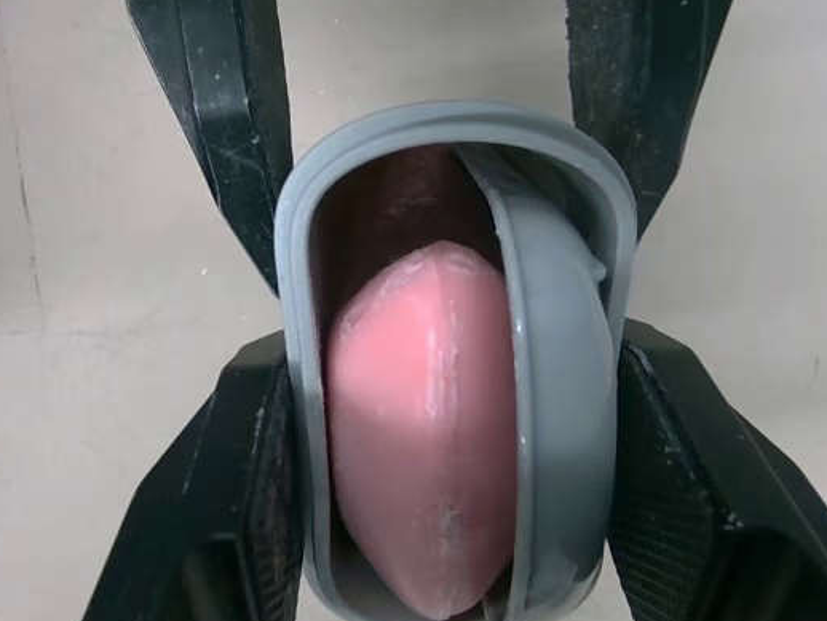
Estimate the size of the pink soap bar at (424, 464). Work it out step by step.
Physical span ≈ 4.0 cm
Edge pixels: (413, 252), (433, 619)
Apparent span = sqrt((433 - 413)^2 + (619 - 252)^2) = 368 px
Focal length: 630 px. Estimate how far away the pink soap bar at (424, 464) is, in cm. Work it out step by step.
Distance = focal length * physical span / apparent span = 630 * 4.0 / 368 = 6.8 cm
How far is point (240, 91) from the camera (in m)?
0.075
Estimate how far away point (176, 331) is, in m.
0.194
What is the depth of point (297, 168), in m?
0.068
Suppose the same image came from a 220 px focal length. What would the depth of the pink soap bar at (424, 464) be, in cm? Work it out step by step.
Distance = focal length * physical span / apparent span = 220 * 4.0 / 368 = 2.4 cm
